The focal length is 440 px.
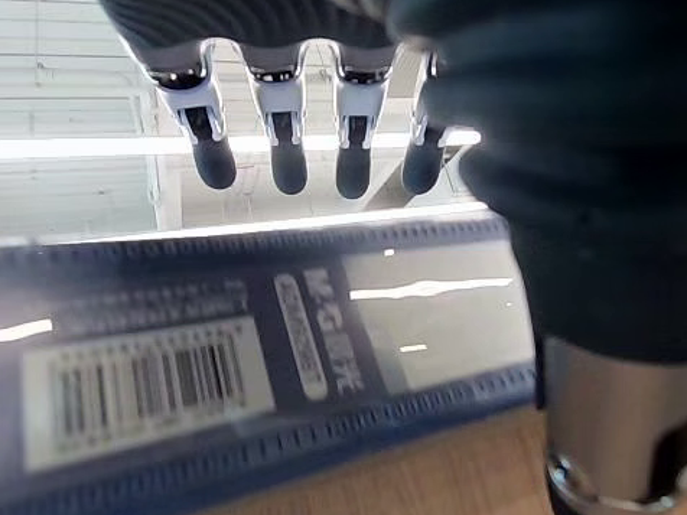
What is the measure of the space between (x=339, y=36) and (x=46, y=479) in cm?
10.2

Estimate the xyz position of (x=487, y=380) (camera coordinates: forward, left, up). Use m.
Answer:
(0.111, -0.036, -0.031)

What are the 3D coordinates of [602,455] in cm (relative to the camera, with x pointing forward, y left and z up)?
(6.3, -3.7, -2.8)

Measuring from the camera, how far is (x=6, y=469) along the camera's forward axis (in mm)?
79

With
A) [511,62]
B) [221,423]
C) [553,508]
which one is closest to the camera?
[511,62]

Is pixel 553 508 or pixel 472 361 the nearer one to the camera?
pixel 553 508

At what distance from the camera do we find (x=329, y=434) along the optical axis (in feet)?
0.331

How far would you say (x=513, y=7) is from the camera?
1.90 inches

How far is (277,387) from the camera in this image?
0.348ft

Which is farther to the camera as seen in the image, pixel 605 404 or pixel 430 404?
pixel 430 404

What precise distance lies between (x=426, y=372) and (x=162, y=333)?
0.217 ft

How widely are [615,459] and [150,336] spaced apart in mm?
94

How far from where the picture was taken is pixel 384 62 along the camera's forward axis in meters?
0.117

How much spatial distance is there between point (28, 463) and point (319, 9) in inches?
3.87

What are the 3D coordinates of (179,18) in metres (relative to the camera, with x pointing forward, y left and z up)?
(0.070, 0.026, 0.038)

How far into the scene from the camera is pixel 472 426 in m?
0.108

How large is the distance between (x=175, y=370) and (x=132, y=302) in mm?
19

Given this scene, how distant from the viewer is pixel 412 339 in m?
0.117

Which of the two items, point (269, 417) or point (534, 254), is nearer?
point (534, 254)

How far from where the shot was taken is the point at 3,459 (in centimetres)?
7.9

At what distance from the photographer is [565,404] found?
65 mm

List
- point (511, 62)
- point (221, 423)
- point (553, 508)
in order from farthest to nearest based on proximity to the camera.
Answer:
point (221, 423) > point (553, 508) > point (511, 62)

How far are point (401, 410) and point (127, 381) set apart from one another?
64 millimetres
